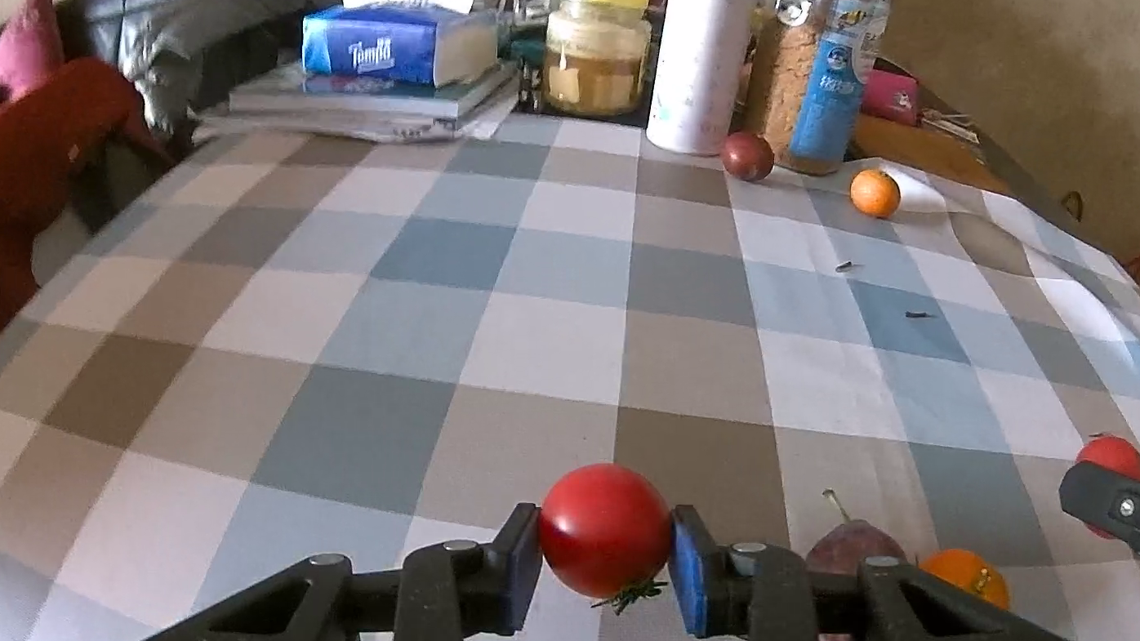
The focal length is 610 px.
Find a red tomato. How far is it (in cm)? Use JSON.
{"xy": [603, 531], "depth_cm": 12.6}
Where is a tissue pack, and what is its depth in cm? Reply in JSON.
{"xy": [389, 41], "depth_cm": 43.0}
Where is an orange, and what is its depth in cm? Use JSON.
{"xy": [961, 567], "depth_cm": 15.9}
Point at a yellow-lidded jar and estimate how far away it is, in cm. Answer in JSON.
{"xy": [598, 33], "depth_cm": 43.1}
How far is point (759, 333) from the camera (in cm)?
28.3
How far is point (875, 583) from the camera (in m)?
0.09
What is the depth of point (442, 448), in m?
0.21
